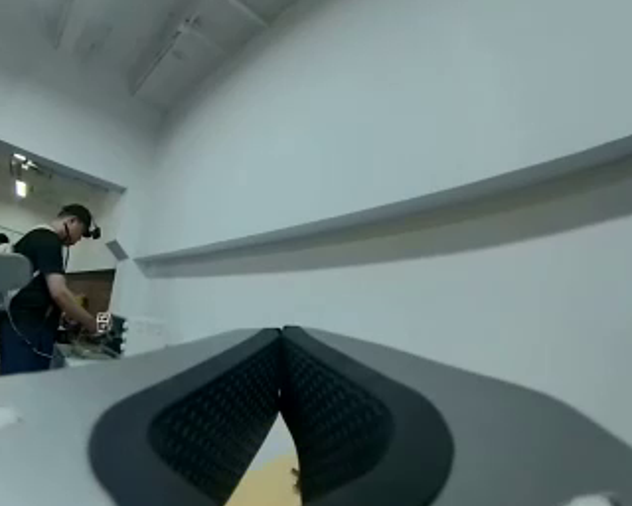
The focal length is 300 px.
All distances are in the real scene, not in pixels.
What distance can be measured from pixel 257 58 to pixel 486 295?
1.813 m

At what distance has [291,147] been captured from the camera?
1249 mm

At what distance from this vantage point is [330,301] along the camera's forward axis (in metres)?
1.179

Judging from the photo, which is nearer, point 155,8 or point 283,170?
point 283,170

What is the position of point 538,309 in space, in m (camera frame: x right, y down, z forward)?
(0.597, 0.176, 0.741)

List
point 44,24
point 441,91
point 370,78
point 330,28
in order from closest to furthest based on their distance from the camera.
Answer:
point 441,91
point 370,78
point 330,28
point 44,24

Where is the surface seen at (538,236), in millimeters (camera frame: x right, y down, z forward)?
(625, -19, 759)

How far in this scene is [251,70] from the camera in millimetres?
1647

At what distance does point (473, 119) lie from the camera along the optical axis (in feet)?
2.498

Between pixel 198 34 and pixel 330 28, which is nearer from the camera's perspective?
pixel 330 28

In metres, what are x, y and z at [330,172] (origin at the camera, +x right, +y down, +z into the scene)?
(0.059, -0.294, 1.081)

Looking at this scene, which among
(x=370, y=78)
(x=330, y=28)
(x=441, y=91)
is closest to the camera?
(x=441, y=91)

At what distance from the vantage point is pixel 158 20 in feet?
5.623

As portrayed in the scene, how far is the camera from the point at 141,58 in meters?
2.104

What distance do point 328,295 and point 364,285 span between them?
161 mm

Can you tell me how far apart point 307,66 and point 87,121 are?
85.82 inches

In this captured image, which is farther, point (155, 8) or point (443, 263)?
point (155, 8)

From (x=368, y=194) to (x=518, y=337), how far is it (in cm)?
60.7

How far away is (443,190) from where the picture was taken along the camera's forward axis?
0.807 metres

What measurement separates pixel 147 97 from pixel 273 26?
5.358ft

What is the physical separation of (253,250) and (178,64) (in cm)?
182.0

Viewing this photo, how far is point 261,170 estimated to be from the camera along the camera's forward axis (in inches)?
53.17

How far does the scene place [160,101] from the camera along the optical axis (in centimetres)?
247.8
